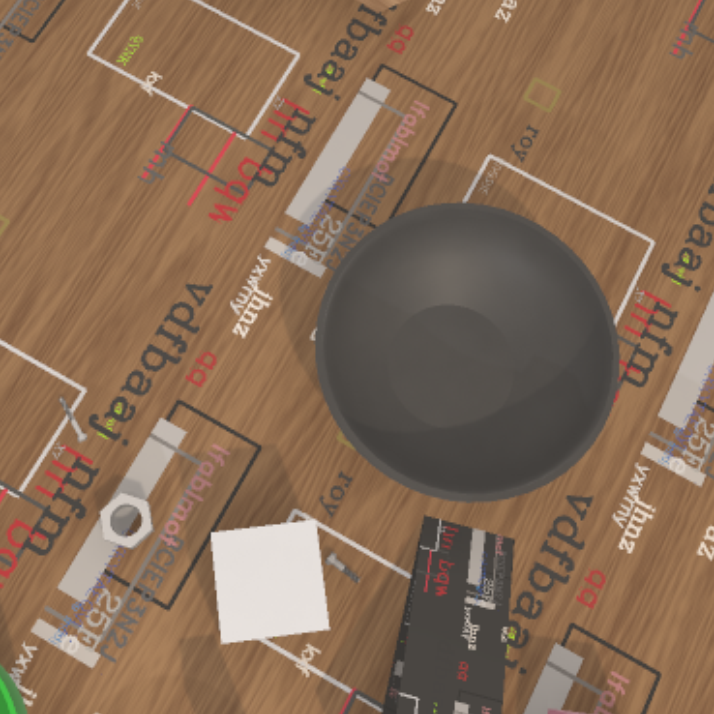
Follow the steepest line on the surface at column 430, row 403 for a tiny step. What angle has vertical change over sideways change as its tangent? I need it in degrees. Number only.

0

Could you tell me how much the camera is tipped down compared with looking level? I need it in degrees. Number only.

75

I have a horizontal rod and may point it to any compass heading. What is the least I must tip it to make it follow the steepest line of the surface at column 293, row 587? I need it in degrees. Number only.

0

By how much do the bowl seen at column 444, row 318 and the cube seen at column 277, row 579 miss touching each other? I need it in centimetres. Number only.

4.1

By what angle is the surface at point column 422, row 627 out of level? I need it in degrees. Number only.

25

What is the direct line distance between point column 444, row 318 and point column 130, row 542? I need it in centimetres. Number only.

21.8

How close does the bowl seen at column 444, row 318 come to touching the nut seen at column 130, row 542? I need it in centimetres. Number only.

11.0

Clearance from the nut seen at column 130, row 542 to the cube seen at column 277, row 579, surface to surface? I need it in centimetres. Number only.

3.2

